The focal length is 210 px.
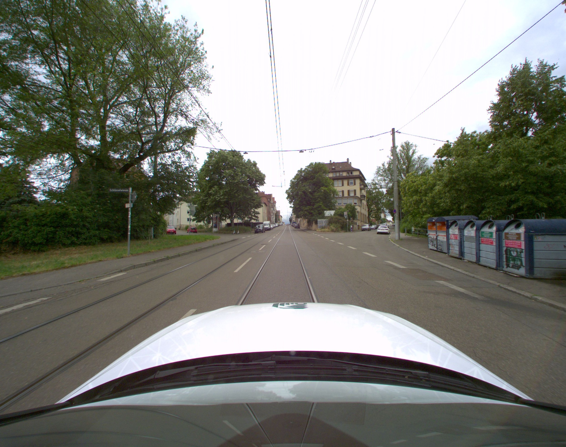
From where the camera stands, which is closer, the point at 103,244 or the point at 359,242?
the point at 103,244

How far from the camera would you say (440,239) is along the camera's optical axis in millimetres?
11480

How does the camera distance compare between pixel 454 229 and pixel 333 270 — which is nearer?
pixel 333 270

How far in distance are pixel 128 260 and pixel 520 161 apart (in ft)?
58.4

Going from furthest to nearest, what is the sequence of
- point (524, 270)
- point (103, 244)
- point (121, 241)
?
1. point (121, 241)
2. point (103, 244)
3. point (524, 270)

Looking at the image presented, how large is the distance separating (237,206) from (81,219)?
114ft

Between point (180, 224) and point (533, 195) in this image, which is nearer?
point (533, 195)

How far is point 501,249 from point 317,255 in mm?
6603

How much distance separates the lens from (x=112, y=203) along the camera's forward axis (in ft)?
45.1

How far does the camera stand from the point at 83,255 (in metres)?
10.3

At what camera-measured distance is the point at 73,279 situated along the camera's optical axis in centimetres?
638

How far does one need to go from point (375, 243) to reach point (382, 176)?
123 ft

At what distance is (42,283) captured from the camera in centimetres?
599

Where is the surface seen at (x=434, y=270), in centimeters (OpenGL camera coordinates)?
(523, -167, -750)

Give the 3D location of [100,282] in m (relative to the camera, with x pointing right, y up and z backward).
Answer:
(-5.34, -1.69, -6.07)

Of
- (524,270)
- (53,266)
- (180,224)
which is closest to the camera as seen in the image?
(524,270)

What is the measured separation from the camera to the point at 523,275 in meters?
6.14

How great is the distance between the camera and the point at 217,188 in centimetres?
3684

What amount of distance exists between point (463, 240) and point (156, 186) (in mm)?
19863

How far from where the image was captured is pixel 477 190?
11.7m

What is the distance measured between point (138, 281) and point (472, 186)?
51.9 ft

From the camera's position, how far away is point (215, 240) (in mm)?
21013

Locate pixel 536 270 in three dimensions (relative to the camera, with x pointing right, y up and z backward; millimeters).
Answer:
(6992, -1344, -5940)
